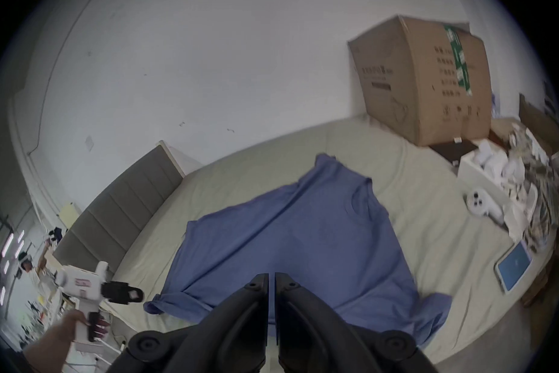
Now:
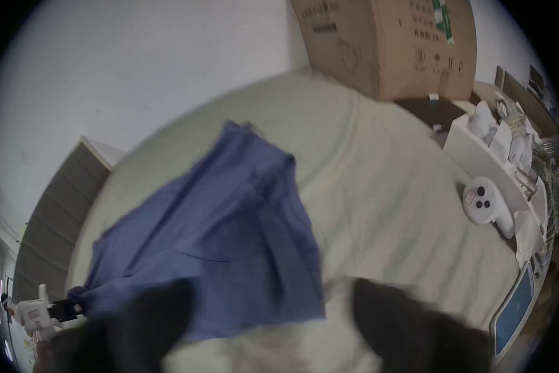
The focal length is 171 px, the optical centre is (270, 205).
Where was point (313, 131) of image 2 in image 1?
[379, 166]
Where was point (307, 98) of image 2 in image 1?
[370, 142]
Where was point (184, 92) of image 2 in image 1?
[265, 123]
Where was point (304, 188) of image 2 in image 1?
[378, 195]
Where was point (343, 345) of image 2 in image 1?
[408, 265]
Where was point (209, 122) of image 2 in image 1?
[295, 151]
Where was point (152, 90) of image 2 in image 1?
[237, 116]
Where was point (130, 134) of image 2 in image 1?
[209, 148]
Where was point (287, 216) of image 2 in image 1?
[372, 207]
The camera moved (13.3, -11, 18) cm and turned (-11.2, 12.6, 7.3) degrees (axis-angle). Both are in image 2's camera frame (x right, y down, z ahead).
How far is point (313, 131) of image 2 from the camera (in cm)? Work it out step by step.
Same point in image 1: (379, 166)
Lens distortion: too large to triangulate
Estimated depth ≈ 32.5 cm
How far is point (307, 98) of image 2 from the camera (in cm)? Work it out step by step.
Same point in image 1: (370, 142)
Lens distortion: too large to triangulate
Estimated depth ≈ 43.9 cm
